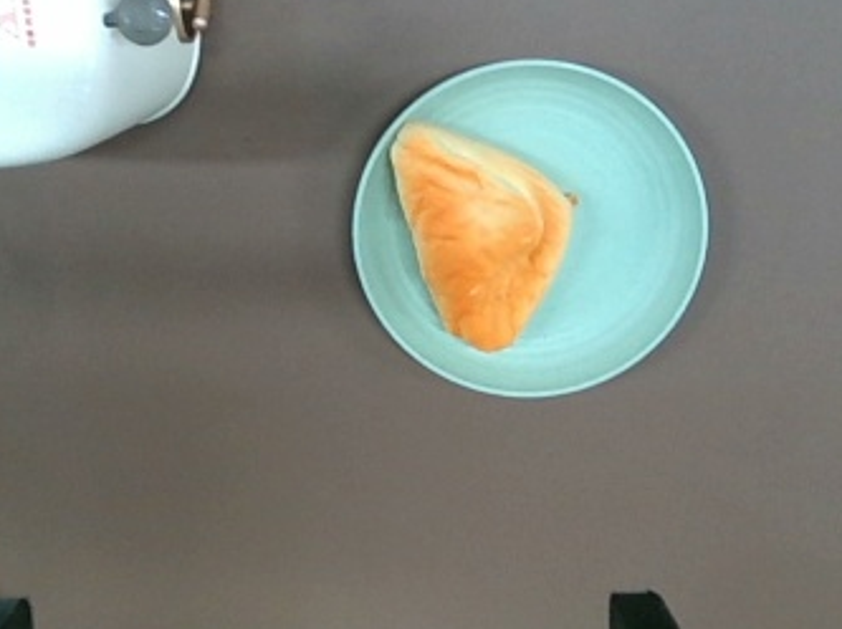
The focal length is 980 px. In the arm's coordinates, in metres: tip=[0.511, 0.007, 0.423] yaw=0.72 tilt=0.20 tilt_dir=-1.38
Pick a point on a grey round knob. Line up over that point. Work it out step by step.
Grey round knob: pixel (142, 16)
Going straight down, the gripper lands at: (451, 134)
Gap right in the image ≈ -0.123 m
Gap up in the image ≈ 0.072 m
Image right, in the arm's axes = (cos(yaw), sin(yaw)) = (cos(0.72), sin(0.72)) = (0.752, 0.659)
Image up, in the arm's axes = (-sin(yaw), cos(yaw)) = (-0.659, 0.752)
Move = gap right × image right + gap up × image up = -0.123 × (0.752, 0.659) + 0.072 × (-0.659, 0.752) = (-0.140, -0.027) m
Goal = tip + move = (0.511, 0.007) + (-0.140, -0.027) = (0.371, -0.020) m
Length of the move = √((-0.140)² + (-0.027)²) = 0.143 m
Lined up before the move (within 0.02 m)? 0.143 ≥ 0.02, so no
